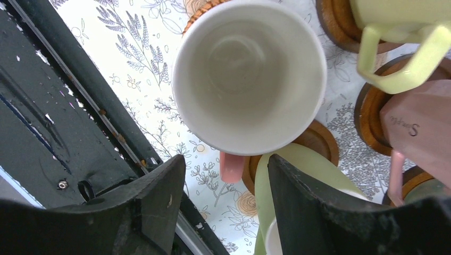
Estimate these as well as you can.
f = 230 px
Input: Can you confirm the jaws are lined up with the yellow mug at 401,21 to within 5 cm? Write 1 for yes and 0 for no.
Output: 0
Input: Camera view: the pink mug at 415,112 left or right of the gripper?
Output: right
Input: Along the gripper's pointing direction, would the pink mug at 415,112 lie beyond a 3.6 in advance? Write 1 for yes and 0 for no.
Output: 0
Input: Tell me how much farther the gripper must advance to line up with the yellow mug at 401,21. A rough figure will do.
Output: approximately 6 cm
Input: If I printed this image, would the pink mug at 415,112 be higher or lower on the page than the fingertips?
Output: higher
